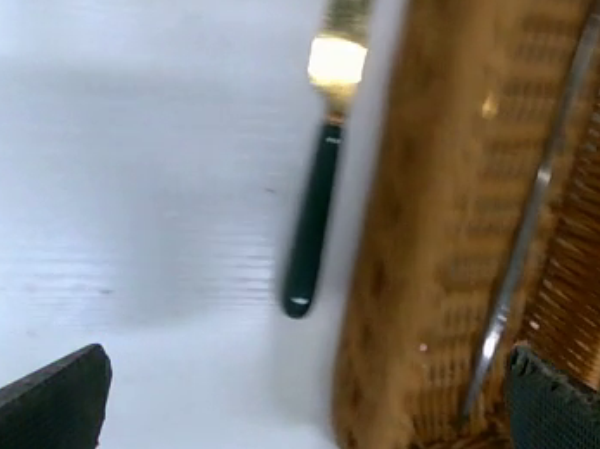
How far forward must the end effector still travel before its fingertips draw level with the green-handled gold knife at (339, 47)? No need to be exact.
Around 15 centimetres.

4.9 centimetres forward along the gripper axis — would that still leave it short of the dark green handle at (305, 258)?
Yes.

So if I just push forward from here, do I pass within 3.7 centimetres of the dark green handle at (305, 258)?
No.

